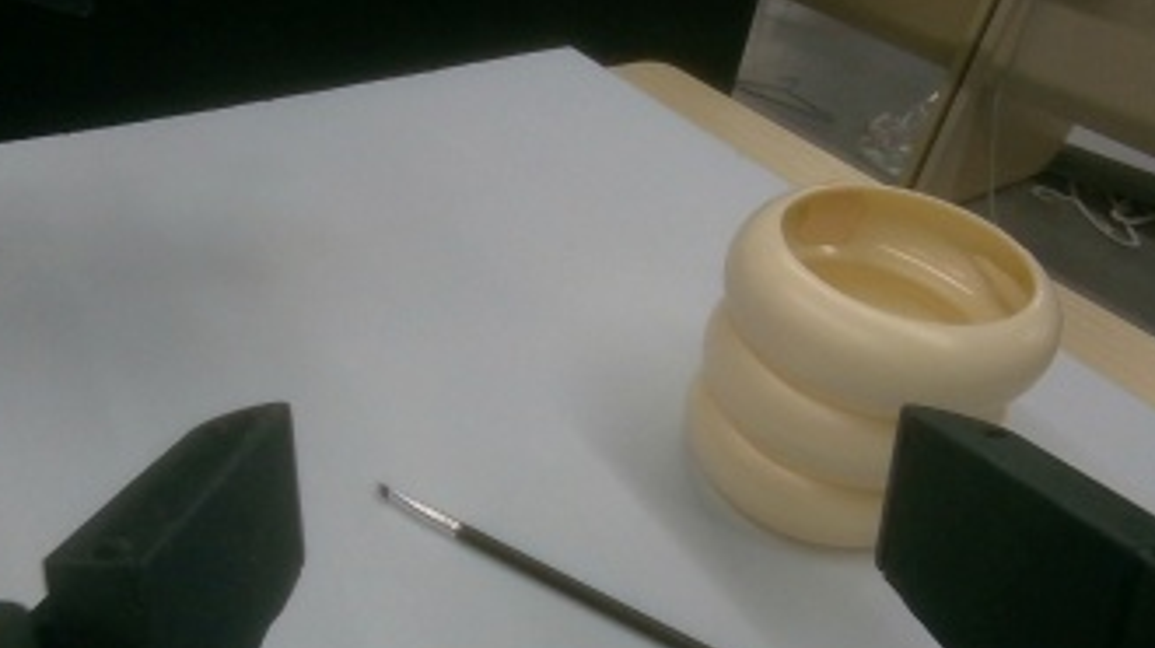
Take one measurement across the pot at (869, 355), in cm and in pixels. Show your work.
True size: about 12.7 cm
Edges: (712, 480), (974, 217)
Apparent size = sqrt((974 - 712)^2 + (480 - 217)^2) = 371 px
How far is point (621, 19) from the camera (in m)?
1.104
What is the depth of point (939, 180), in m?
1.665
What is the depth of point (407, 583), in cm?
25.7
